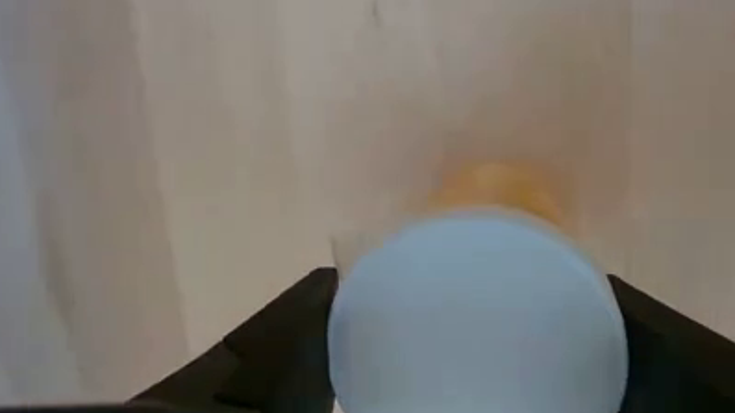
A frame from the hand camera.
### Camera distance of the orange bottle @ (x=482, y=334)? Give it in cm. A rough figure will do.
8 centimetres

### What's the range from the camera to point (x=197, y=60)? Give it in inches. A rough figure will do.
7 inches

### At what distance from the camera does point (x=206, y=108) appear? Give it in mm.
185 millimetres

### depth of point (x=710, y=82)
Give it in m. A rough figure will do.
0.14 metres

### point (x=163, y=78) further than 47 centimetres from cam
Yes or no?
No

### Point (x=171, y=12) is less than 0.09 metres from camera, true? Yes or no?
No

